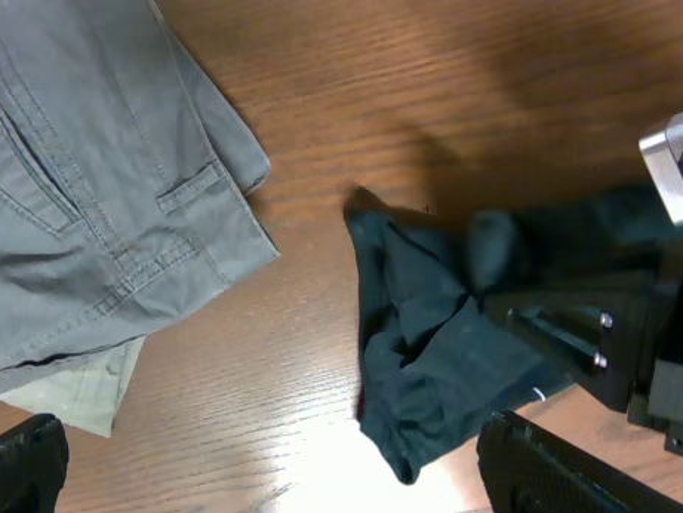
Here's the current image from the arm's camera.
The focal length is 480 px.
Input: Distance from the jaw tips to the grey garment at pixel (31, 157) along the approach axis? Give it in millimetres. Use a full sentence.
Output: For the fingertips to be even with the grey garment at pixel (31, 157), the arm must advance 184 mm.
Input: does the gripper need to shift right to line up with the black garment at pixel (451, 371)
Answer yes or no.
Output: yes
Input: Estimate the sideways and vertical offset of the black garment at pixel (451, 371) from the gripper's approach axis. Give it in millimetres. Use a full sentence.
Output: It's 125 mm right and 143 mm down in the gripper's frame.
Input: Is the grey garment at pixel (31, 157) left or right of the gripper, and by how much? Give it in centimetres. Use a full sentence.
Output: To be in line with the grey garment at pixel (31, 157), the fingertips should slide 12.9 cm left.
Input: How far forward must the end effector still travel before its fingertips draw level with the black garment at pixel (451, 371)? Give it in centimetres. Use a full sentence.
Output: The black garment at pixel (451, 371) lies ahead of the gripper tips, along the gripper axis, by 20.3 cm.
